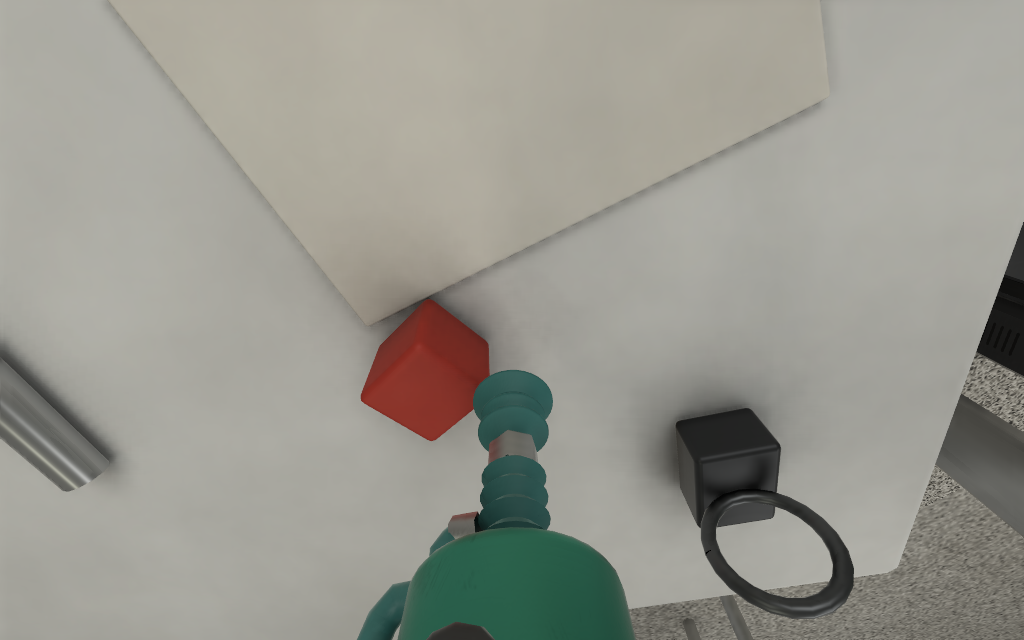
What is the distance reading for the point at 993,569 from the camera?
1617mm

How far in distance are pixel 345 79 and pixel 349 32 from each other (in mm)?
12

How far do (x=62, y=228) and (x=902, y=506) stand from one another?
0.41 m

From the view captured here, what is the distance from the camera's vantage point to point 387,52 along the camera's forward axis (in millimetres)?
116

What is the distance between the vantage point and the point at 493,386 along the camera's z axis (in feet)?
0.38

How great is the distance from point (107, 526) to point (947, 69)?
1.400 ft

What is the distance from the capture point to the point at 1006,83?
12.4cm

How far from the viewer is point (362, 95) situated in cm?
12.1

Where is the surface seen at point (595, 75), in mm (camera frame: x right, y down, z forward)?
(25, -74, 119)

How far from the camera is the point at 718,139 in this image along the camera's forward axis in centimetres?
12.8

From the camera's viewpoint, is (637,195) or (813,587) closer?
(637,195)

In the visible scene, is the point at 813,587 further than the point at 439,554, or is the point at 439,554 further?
the point at 813,587

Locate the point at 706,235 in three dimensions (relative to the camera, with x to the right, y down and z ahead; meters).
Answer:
(0.073, -0.032, 0.146)

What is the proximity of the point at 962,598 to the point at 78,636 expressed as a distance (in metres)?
2.88

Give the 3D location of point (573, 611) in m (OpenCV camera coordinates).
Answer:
(0.009, 0.041, 0.055)

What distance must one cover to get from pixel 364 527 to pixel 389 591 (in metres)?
0.17

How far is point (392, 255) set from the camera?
0.477 ft

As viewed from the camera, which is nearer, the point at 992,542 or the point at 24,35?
the point at 24,35

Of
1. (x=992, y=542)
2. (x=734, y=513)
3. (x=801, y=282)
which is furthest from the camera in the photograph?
(x=992, y=542)

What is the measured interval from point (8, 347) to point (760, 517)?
1.116ft

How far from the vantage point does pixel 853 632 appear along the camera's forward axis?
185.3 centimetres

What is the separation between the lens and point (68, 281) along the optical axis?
0.15m

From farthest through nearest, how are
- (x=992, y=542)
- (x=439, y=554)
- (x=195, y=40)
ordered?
(x=992, y=542) > (x=195, y=40) > (x=439, y=554)
